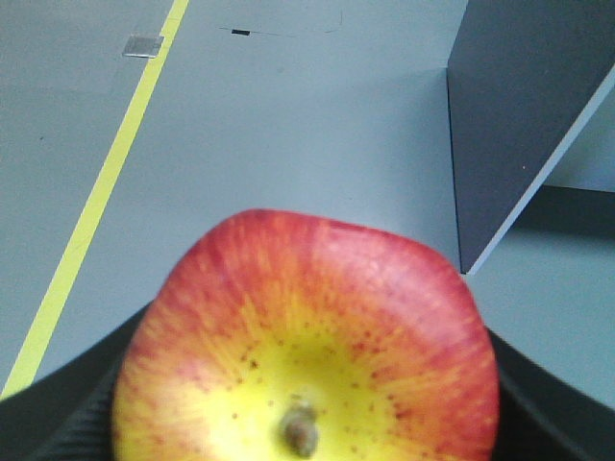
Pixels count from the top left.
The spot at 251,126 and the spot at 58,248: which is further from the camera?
the spot at 251,126

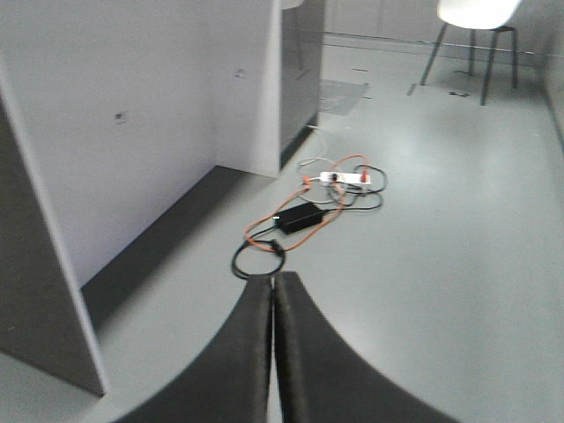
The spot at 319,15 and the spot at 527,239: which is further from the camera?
the spot at 319,15

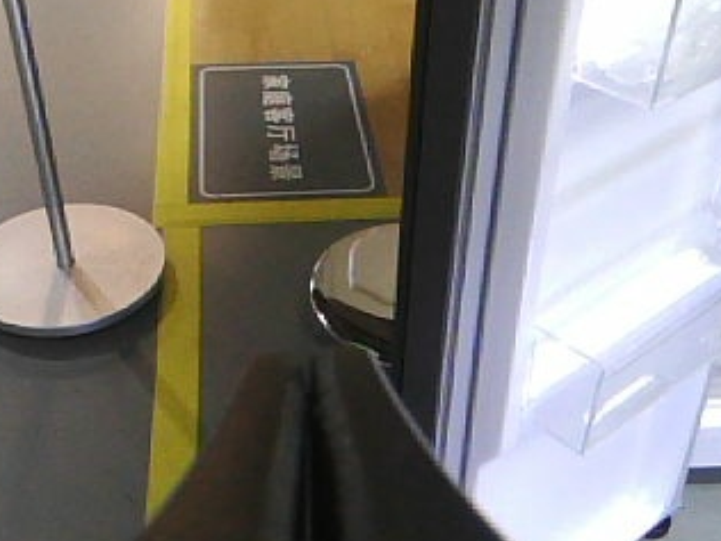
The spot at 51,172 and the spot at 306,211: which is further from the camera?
the spot at 306,211

